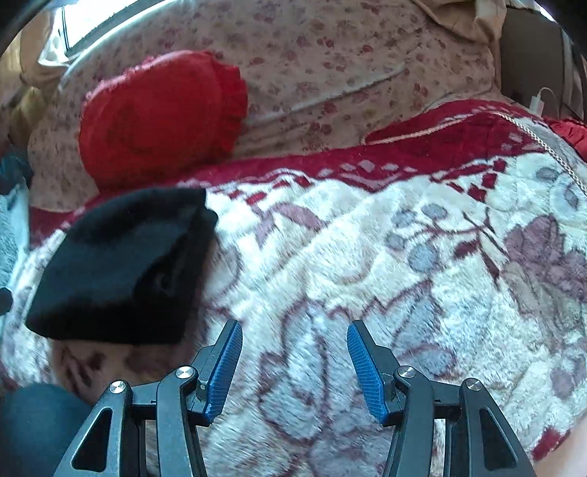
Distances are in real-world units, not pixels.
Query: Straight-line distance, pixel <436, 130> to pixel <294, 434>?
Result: 17 in
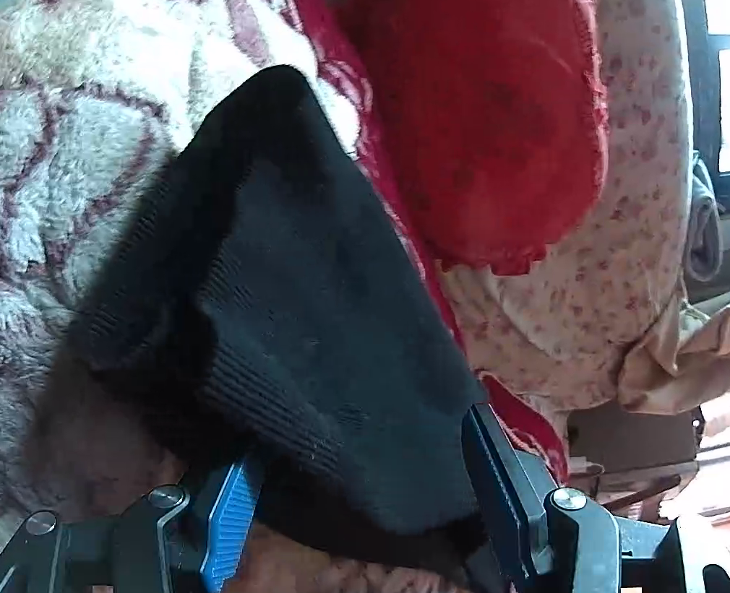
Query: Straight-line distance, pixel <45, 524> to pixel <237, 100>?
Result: 5 in
